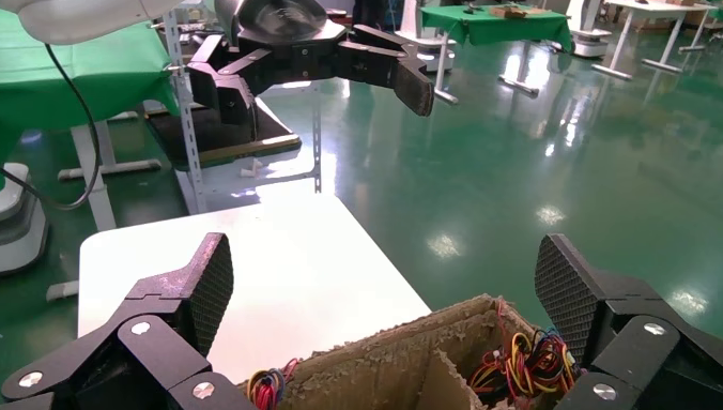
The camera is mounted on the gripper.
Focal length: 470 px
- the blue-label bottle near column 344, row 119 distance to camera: Can't see any blue-label bottle
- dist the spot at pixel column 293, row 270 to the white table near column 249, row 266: 8.8 cm
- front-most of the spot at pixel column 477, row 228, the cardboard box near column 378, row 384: The cardboard box near column 378, row 384
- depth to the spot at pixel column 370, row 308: 83.3 cm
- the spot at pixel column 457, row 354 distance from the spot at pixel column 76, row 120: 131.2 cm
